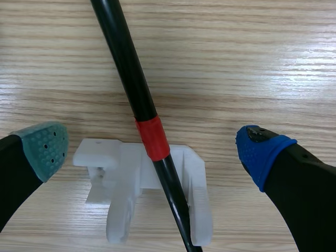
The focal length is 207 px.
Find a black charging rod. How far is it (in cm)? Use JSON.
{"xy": [127, 73], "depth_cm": 10.1}
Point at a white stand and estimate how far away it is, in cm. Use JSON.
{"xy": [118, 181], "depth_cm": 13.4}
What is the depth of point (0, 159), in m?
0.074
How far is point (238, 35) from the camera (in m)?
0.116
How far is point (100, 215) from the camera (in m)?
0.205
